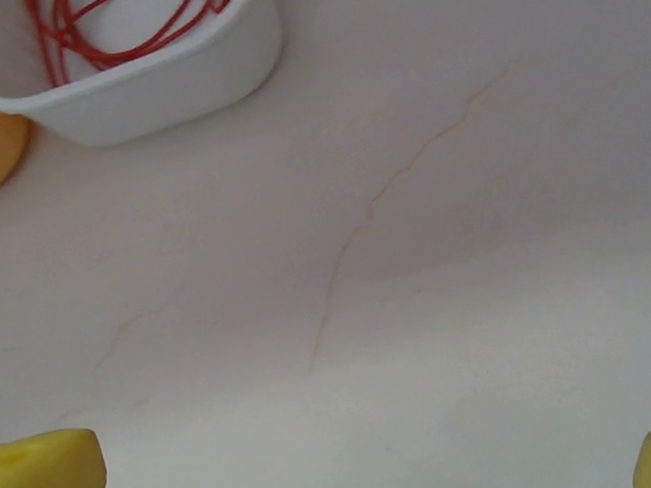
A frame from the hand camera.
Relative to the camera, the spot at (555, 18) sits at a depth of 272 mm.
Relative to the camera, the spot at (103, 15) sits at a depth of 347 mm.
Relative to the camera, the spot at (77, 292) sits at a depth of 294 mm.
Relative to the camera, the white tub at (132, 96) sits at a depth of 268 mm.
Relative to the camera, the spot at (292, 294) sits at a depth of 263 mm.
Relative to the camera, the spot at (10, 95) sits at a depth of 288 mm.
